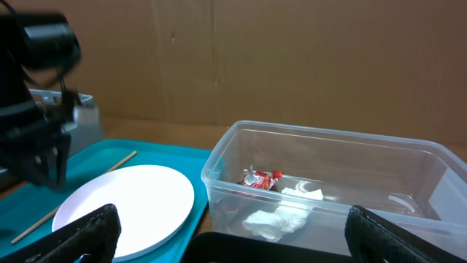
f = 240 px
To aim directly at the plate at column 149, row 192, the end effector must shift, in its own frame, down.
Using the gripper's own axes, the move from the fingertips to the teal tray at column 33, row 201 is 31.4 cm to the left, 18.3 cm down and 21.5 cm forward.
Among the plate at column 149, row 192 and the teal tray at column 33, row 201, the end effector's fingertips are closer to the plate.
